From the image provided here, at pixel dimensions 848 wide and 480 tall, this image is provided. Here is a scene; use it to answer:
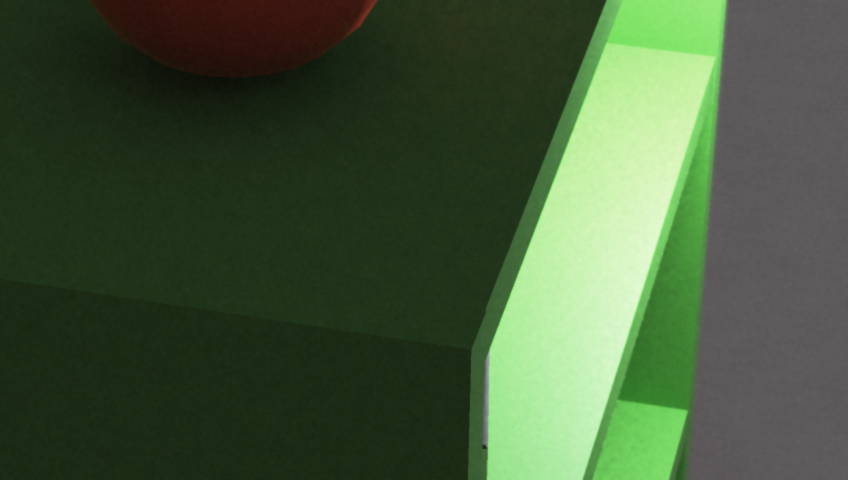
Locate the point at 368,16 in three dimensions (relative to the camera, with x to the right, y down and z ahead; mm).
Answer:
(-14, -55, 711)

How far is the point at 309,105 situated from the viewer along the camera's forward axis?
26.59 inches

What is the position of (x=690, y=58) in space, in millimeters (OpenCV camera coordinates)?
(93, -63, 1006)

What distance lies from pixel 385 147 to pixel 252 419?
0.079 meters

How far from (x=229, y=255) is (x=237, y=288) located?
0.014m

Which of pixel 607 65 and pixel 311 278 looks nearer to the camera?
pixel 311 278

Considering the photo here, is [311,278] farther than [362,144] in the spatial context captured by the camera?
No

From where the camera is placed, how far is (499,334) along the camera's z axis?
2.839 feet

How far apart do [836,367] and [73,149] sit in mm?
2203

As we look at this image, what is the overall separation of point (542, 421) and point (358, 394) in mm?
229

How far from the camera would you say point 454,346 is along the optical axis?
59.4cm

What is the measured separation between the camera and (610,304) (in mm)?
879

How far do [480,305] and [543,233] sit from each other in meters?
0.306

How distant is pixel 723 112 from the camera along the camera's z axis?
3203mm

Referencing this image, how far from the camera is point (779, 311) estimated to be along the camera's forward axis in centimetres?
288.1

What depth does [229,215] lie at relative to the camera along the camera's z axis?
63.5cm

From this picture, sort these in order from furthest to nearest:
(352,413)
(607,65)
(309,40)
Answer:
(607,65) → (309,40) → (352,413)

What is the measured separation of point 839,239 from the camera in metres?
2.992

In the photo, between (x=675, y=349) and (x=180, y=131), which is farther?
(x=675, y=349)

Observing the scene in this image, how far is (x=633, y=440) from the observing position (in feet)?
3.530

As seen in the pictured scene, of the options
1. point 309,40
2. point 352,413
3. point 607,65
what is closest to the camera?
point 352,413

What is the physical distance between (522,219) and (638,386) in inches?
18.15

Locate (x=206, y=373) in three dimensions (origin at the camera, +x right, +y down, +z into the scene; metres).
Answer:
(-0.046, 0.028, 0.613)
